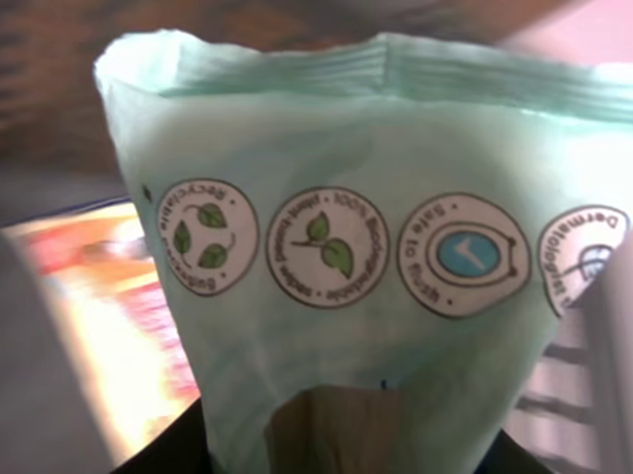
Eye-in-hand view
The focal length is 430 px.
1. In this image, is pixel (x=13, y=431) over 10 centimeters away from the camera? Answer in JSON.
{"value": true}
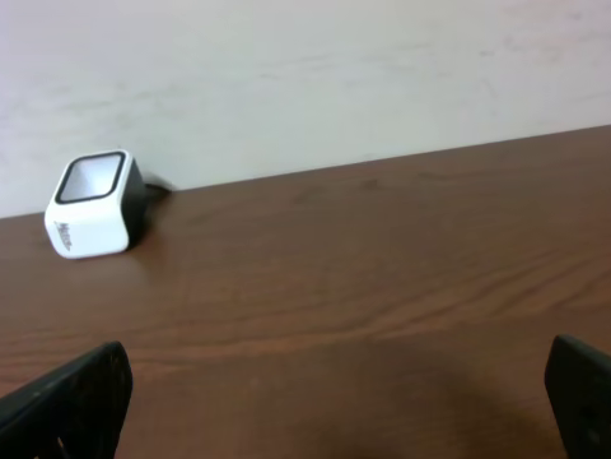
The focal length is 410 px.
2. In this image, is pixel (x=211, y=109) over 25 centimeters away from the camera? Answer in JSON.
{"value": true}
